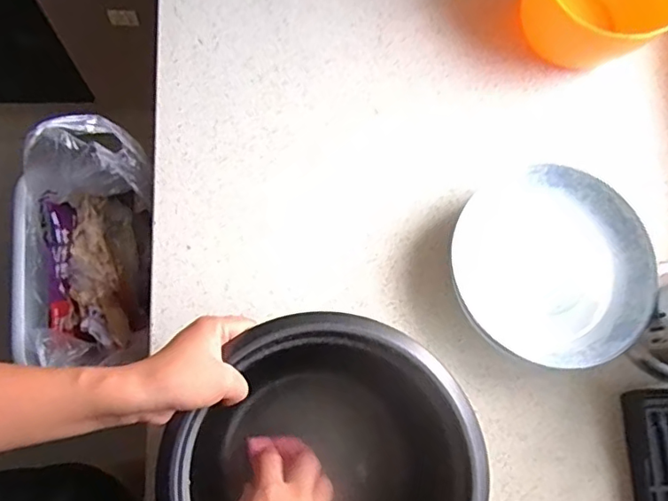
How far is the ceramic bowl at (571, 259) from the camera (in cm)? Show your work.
Opposite edges: (452, 272), (658, 272)
Physical span ≈ 20.0 cm
Apparent span = 658 - 452 = 206 px
Focal length ≈ 560 px
Depth = focal length * physical span / apparent span = 560 * 20.0 / 206 = 54.4 cm
